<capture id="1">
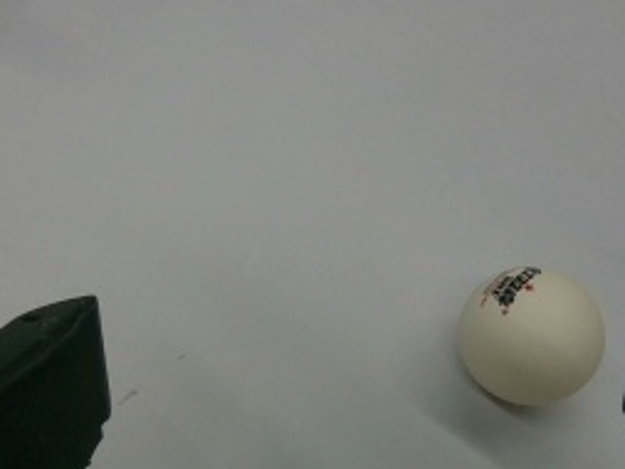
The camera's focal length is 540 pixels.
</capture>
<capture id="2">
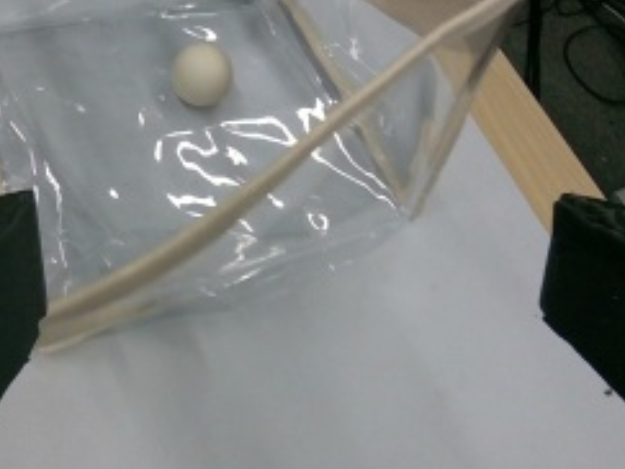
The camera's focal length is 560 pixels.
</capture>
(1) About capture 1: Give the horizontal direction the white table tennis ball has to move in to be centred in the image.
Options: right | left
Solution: left
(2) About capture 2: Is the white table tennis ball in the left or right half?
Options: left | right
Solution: left
